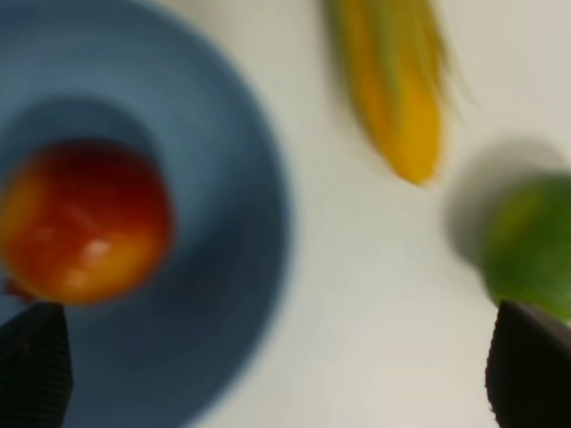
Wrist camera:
### How far forward of the tool tip is the bowl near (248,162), along the tool axis? Answer in inches. Round it. Digits only.
6

### How far forward of the tool tip is the lime, along the tool axis? Answer in inches. Round it. Digits only.
6

### How far forward of the tool tip is the pomegranate, along the tool axis? Answer in inches. Round it. Digits only.
5

### Which direction and how far sideways to align the fingertips with the pomegranate? Answer in inches. Round it. Digits only. Positive means right.
-3

### Identify whether the lime is left or right of the gripper in the image.
right

